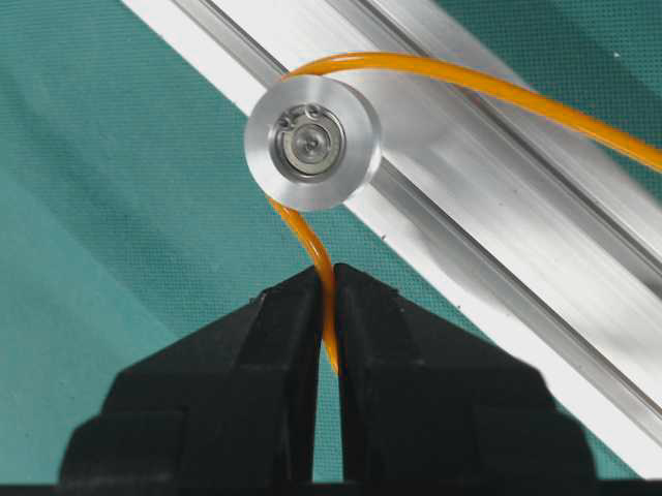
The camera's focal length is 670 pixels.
- the spot at pixel (44,282) to the spot at pixel (564,339) dist (m): 0.20
- further back: the spot at pixel (44,282) or the spot at pixel (461,229): spot at pixel (44,282)
- more distant: the spot at pixel (446,354) or the spot at pixel (26,454): spot at pixel (26,454)
- farther from lens, the spot at pixel (81,331) or the spot at pixel (564,339): spot at pixel (81,331)
- lens-to-spot at pixel (27,71) distance (m): 0.26
- distance the spot at pixel (461,229) to the spot at pixel (26,454) (m): 0.22
- Euclidean distance the spot at pixel (27,71) to the spot at pixel (81,331) (m): 0.11
